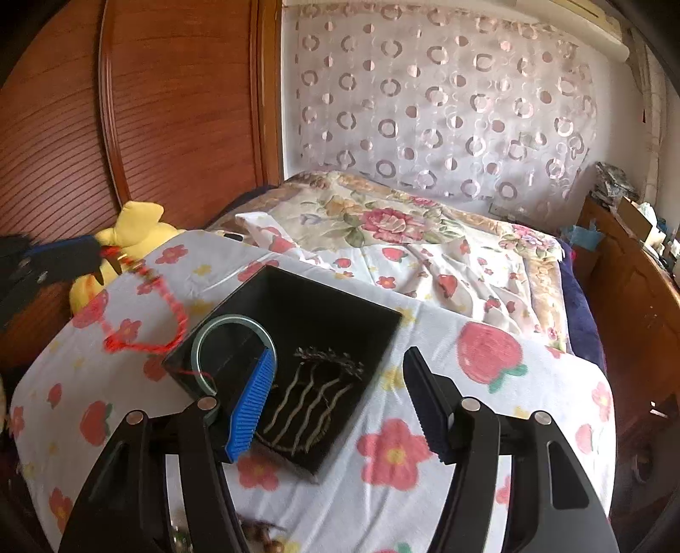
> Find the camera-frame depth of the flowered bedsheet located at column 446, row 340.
23.5 cm
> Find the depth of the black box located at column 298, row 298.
21.9 cm
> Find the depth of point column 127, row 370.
19.1 cm
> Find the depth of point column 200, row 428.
6.0 cm
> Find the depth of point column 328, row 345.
21.5 cm
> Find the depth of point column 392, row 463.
15.1 cm
